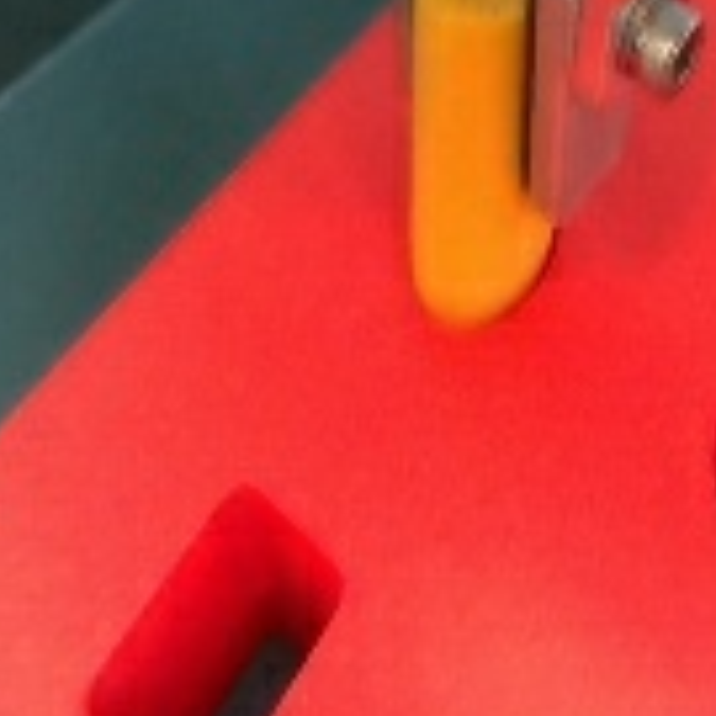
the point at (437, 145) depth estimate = 13cm
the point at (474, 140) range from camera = 13cm
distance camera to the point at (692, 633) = 13cm
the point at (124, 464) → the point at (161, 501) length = 1cm
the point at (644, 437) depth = 15cm
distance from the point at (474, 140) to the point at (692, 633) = 7cm
